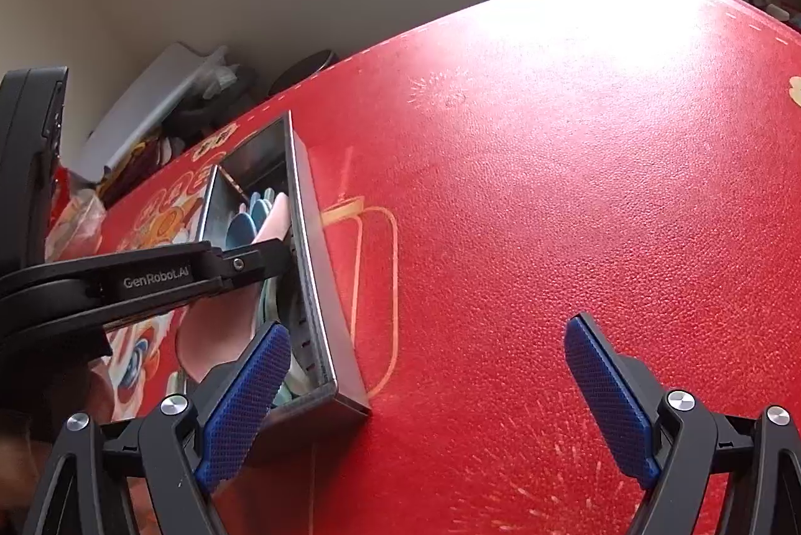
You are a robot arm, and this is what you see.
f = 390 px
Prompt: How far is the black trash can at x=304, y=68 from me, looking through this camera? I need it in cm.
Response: 107.5

